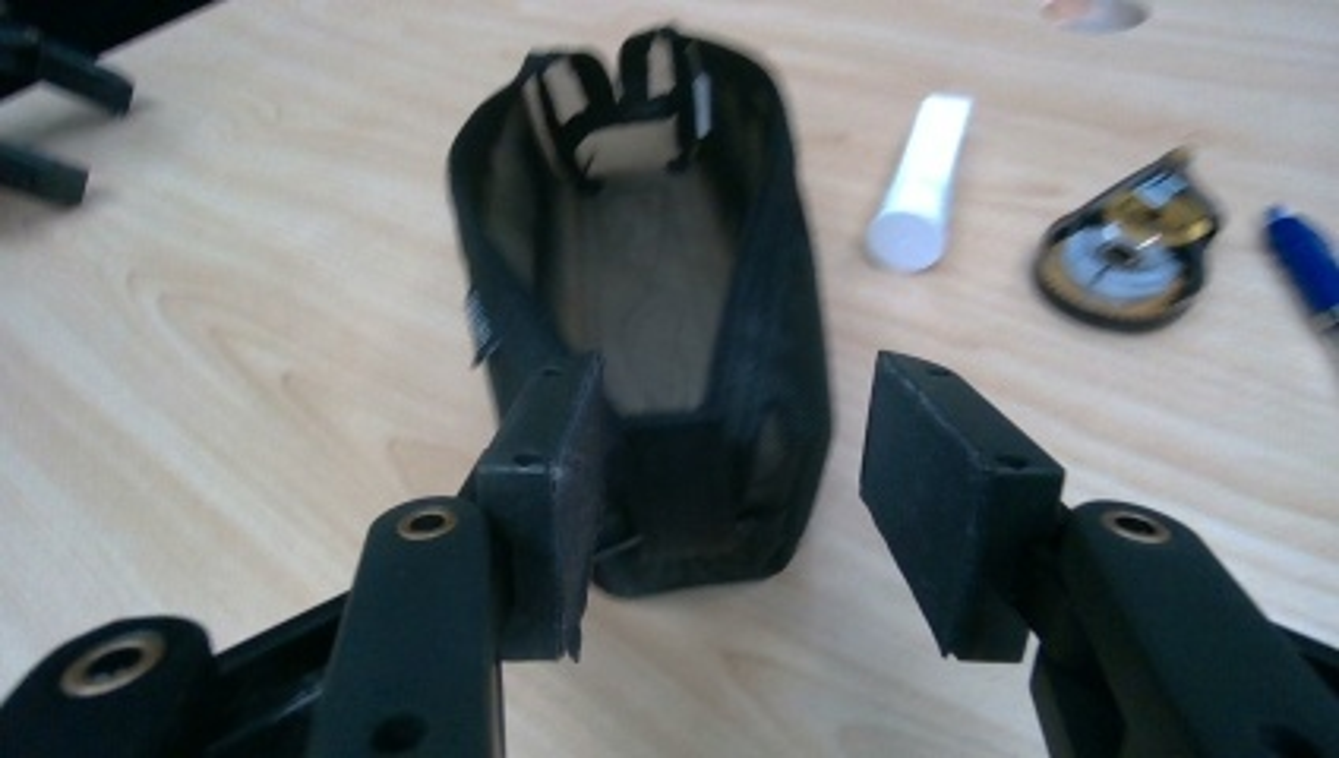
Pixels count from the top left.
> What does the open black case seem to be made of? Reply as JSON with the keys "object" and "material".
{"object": "open black case", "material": "fabric"}
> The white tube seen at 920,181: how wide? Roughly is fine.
22 millimetres
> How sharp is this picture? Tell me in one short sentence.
The picture is rather soft and blurry, especially on the objects lying on the table.
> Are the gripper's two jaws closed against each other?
No, they're apart.
